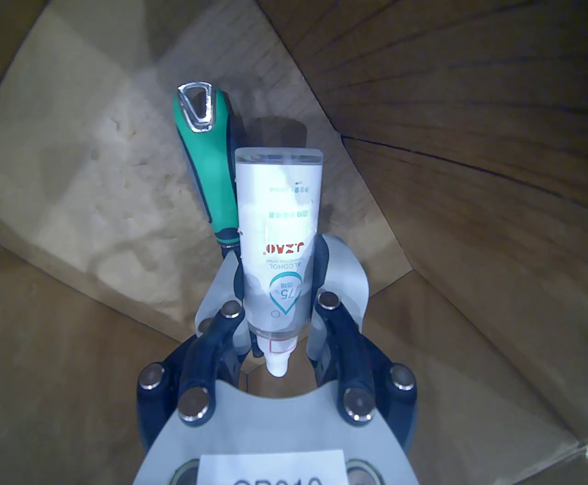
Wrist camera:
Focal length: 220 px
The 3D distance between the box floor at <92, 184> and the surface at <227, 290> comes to 4.8 in.
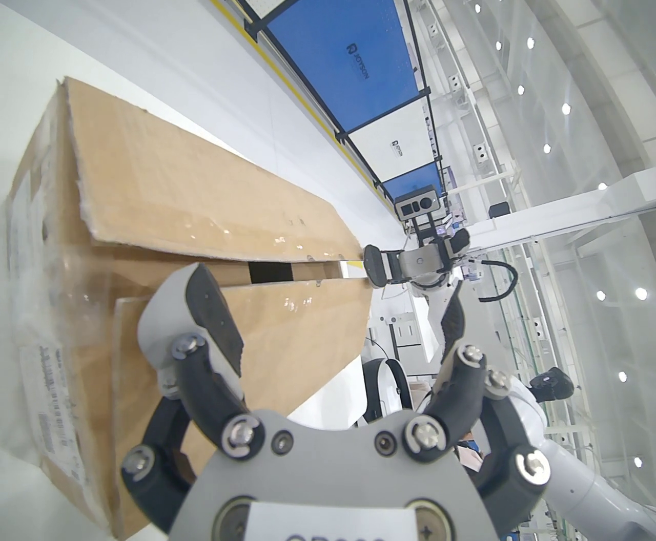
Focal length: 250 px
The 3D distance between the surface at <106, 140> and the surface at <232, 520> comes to 6.5 in.
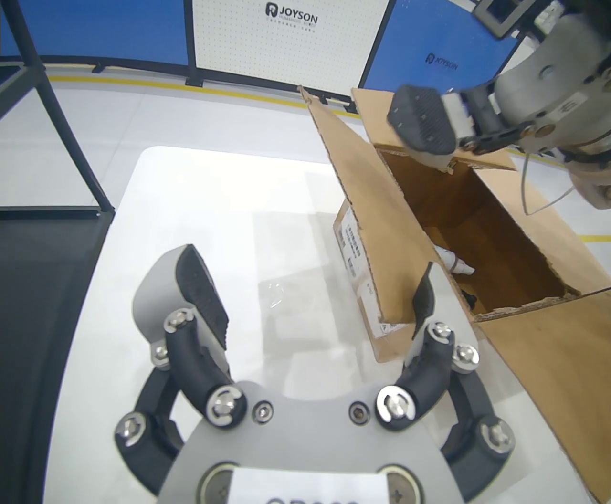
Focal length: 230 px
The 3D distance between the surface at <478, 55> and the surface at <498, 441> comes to 131.5 in.
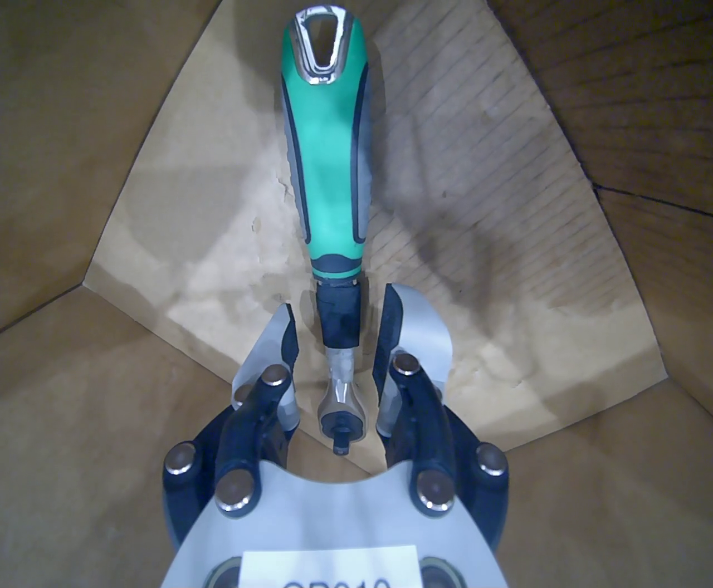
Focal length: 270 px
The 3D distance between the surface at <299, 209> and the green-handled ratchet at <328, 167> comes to 0.8 in.
